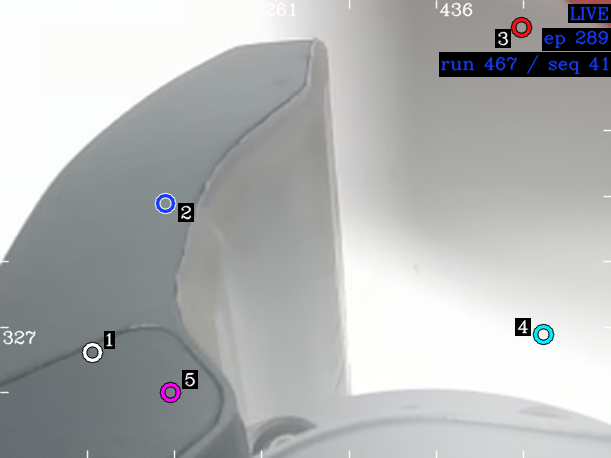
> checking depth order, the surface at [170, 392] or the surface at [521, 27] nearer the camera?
the surface at [170, 392]
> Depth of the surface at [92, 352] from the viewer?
about 0.078 meters
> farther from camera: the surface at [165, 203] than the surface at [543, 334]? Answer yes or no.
no
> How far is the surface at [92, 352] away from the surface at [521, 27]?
about 0.143 meters
